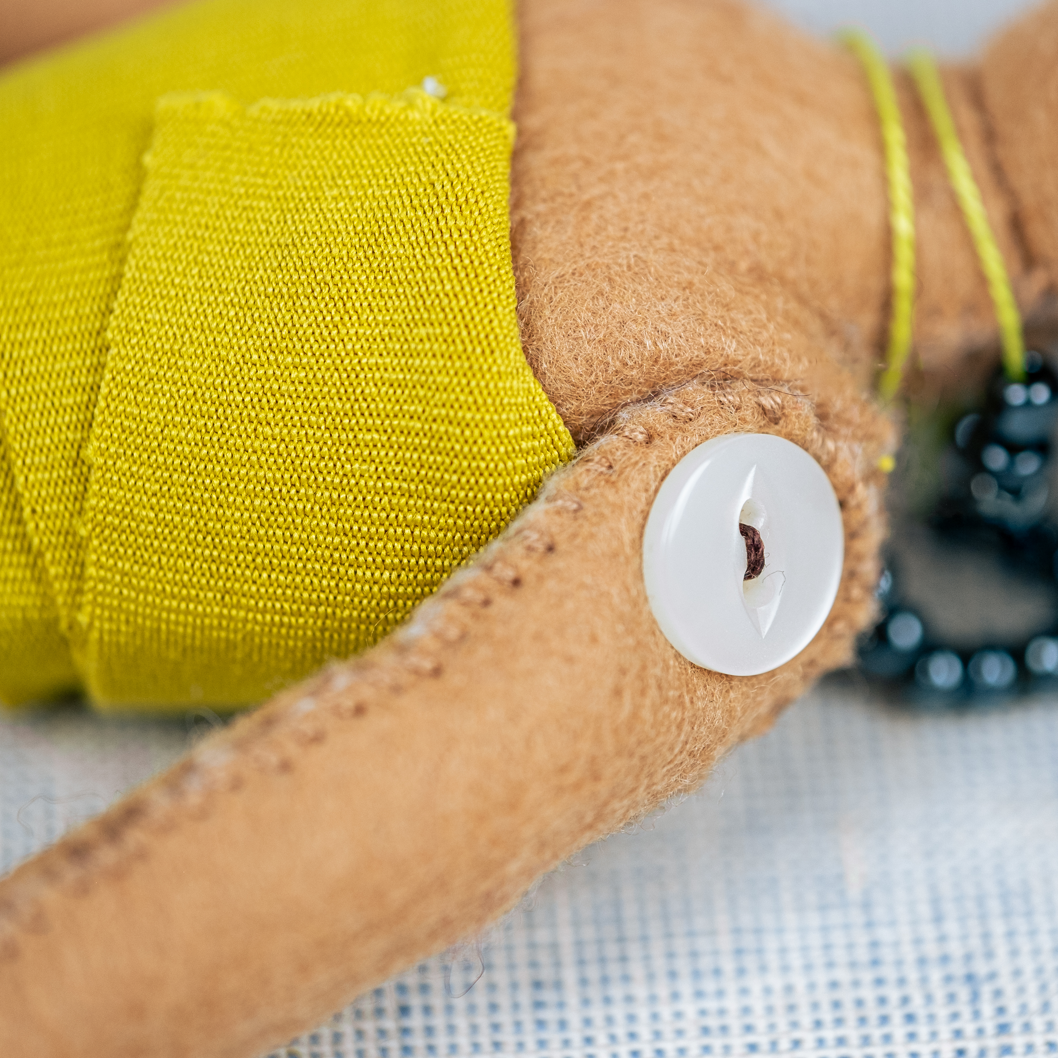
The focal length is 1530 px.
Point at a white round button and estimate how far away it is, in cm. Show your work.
Location: (730, 554)
Endpoints: (728, 673), (758, 434)
Size in pixels = √((758 − 728)² + (673 − 434)²) = 241 px
Actual size ≈ 1.1 cm
Distance = focal length × actual size / size in pixels = 1530 × 1.1 / 241 = 7.0 cm
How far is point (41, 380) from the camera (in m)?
0.078
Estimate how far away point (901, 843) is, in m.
0.088
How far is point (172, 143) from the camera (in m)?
0.079
